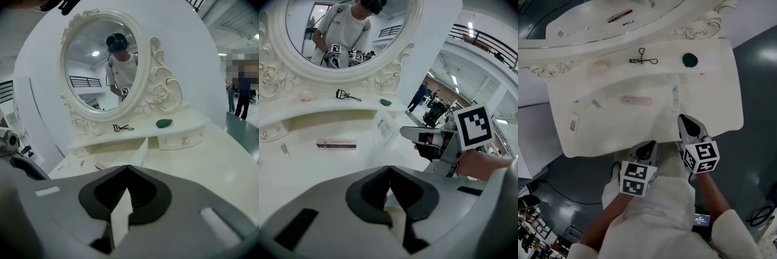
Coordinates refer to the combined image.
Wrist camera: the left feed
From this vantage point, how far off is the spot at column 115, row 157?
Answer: 33.1 cm.
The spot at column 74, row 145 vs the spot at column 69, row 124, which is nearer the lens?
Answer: The spot at column 74, row 145.
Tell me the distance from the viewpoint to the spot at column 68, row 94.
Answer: 37.4 cm.
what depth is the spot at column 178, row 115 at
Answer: 27.3 cm.
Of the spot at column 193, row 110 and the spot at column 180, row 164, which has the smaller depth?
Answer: The spot at column 180, row 164.
